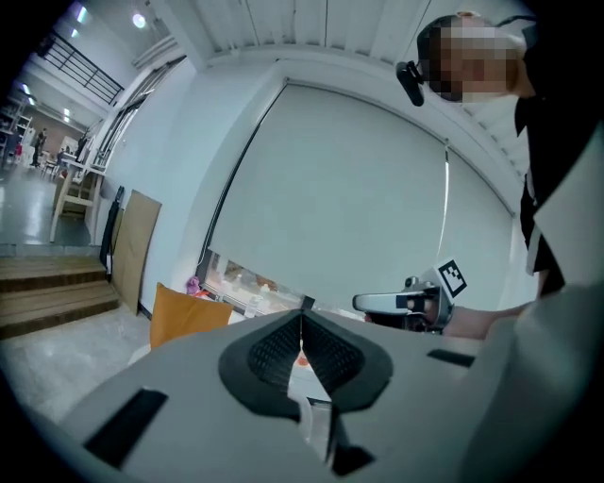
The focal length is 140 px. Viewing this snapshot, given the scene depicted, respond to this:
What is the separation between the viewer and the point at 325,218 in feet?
3.125

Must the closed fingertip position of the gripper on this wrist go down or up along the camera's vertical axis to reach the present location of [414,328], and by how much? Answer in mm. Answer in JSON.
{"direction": "down", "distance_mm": 82}

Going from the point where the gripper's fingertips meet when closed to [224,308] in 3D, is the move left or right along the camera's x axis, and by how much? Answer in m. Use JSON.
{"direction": "left", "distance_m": 0.420}

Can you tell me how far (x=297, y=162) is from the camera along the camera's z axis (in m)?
0.986

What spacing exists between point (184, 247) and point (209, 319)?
22.48 inches

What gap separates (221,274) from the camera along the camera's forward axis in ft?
4.175

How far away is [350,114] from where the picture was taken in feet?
3.141

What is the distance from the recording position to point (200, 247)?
39.44 inches

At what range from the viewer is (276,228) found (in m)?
0.985

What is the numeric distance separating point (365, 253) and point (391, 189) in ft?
1.689

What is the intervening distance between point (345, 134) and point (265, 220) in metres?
0.931

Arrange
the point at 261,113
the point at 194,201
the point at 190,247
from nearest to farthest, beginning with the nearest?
1. the point at 194,201
2. the point at 190,247
3. the point at 261,113

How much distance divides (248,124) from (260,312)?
5.168 feet

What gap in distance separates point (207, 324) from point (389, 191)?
136.7 cm

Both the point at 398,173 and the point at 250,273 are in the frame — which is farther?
the point at 250,273

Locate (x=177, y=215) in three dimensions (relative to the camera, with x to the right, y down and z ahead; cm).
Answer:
(-85.4, -17.3, 78.4)

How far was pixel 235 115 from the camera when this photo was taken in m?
0.782

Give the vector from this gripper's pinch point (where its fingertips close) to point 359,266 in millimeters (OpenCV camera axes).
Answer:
(374, 122, 809)

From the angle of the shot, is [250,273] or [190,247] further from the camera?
[250,273]

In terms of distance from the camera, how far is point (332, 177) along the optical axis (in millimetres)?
956

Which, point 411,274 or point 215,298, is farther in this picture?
point 215,298

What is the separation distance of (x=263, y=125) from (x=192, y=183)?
78.0 cm

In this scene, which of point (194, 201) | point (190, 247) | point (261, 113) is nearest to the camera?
point (194, 201)

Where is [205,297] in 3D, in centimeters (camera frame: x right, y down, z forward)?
(-80.2, 47.0, 99.4)

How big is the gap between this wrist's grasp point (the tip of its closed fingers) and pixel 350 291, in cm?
91.9

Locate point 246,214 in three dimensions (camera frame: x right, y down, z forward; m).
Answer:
(-0.418, -0.196, 1.014)

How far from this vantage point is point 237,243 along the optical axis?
1.017 meters
